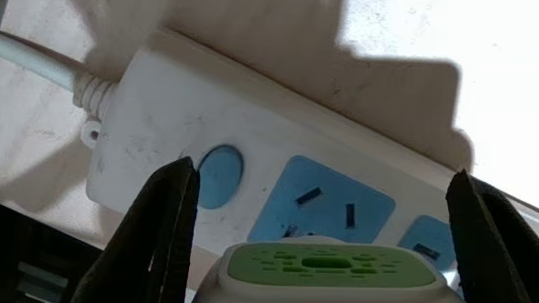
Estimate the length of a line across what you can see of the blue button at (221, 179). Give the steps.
True size ~ 2.1 cm
Edges: (220, 145), (222, 206)
Size in the image = sqrt((222 - 220)**2 + (206 - 145)**2) = 61 px
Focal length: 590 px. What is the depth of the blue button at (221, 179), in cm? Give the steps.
Depth = focal length * true size / size in the image = 590 * 2.1 / 61 = 20.3 cm
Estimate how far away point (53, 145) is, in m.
0.22
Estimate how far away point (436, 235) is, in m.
0.20
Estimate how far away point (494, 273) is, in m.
0.09
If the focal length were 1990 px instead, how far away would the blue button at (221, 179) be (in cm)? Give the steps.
Depth = focal length * true size / size in the image = 1990 * 2.1 / 61 = 68.5 cm
